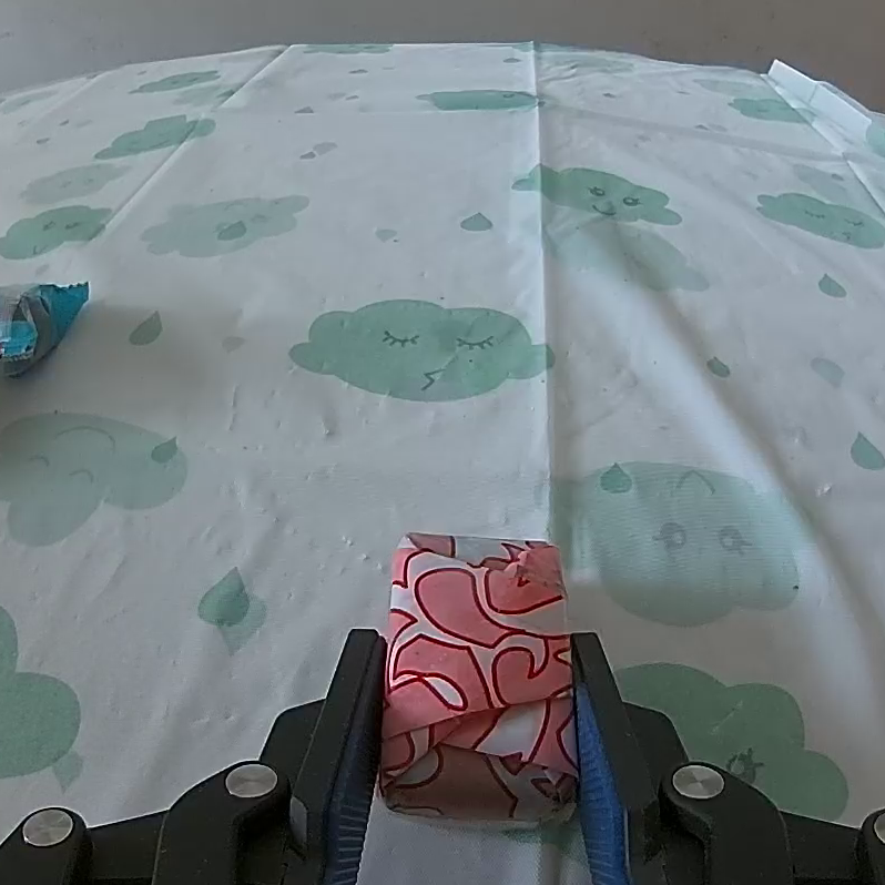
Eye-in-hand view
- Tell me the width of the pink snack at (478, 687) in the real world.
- 3 cm
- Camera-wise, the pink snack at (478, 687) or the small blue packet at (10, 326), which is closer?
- The pink snack
